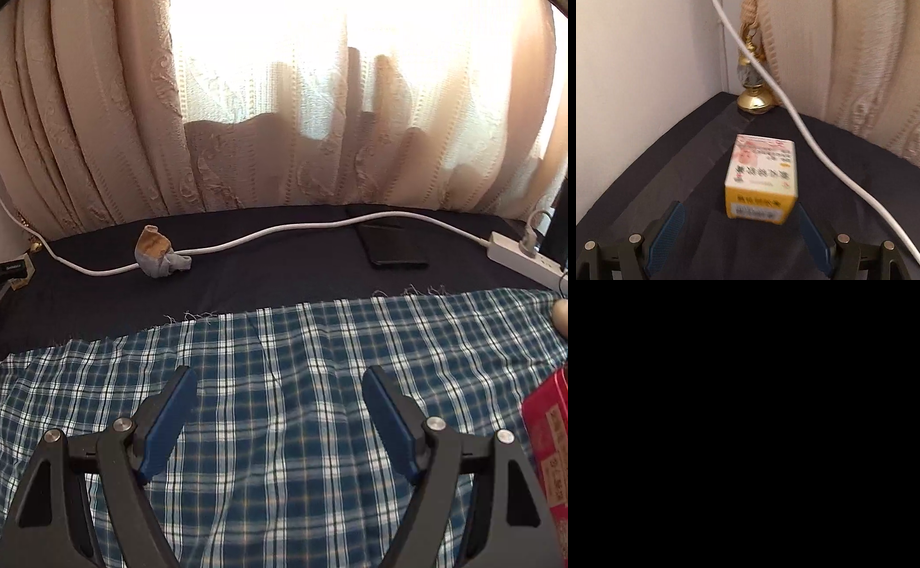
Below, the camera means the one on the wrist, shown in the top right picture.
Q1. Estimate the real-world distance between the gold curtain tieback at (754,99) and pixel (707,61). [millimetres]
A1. 87 millimetres

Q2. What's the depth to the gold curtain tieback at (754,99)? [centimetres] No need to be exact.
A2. 22 centimetres

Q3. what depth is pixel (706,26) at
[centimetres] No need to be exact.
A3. 19 centimetres

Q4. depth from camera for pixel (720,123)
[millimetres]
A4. 215 millimetres

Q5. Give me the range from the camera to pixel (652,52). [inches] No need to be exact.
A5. 6 inches

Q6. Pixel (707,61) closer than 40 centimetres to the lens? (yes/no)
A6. yes

